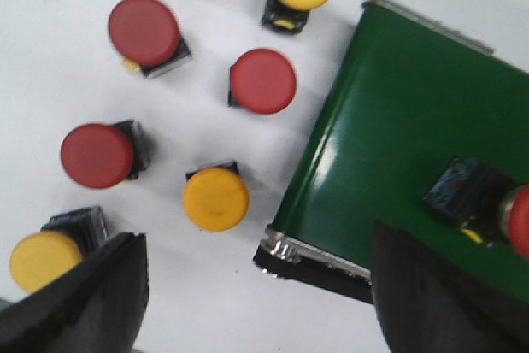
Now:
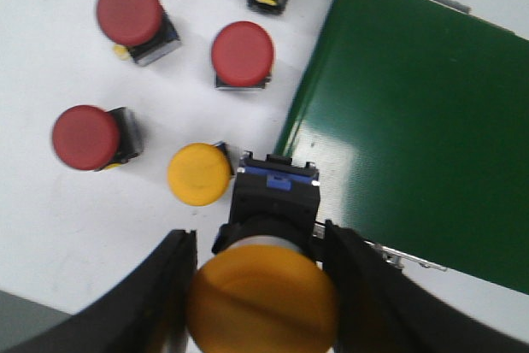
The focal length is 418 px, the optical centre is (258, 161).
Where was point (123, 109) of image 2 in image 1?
[131, 123]
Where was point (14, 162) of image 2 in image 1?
[10, 171]
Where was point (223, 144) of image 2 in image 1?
[235, 163]
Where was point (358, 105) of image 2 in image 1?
[377, 137]
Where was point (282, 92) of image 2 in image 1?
[293, 113]
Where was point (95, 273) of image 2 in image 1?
hidden
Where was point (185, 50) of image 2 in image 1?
[195, 65]
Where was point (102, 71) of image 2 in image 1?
[108, 80]
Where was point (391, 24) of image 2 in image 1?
[414, 58]
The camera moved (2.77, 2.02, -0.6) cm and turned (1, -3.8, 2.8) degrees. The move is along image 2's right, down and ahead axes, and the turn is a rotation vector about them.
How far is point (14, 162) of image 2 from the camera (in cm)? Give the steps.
In image 1: (10, 171)
Lens distortion: small
Without the rotation = (10, 171) rotated by (-1, 3.8, -2.8) degrees = (47, 189)
Disparity in x = 47 - 14 = 33 px
Pixels from centre = 47 - 258 = -211 px
Depth = (focal length × move right - pixels from centre × move ahead) / disparity = (418 × 2.77 - (-211) × (-0.6)) / 33 = (1157.86 - 126.6) / 33 = 1031.26 / 33 = 31.3 cm
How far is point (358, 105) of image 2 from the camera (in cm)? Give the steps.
In image 1: (377, 137)
Lens distortion: small
Without the rotation = (377, 137) rotated by (-1, 3.8, -2.8) degrees = (406, 137)
Disparity in x = 406 - 358 = 48 px
Pixels from centre = 406 - 258 = 148 px
Depth = (focal length × move right - pixels from centre × move ahead) / disparity = (418 × 2.77 - 148 × (-0.6)) / 48 = (1157.86 - (-88.8)) / 48 = 1246.66 / 48 = 26.0 cm
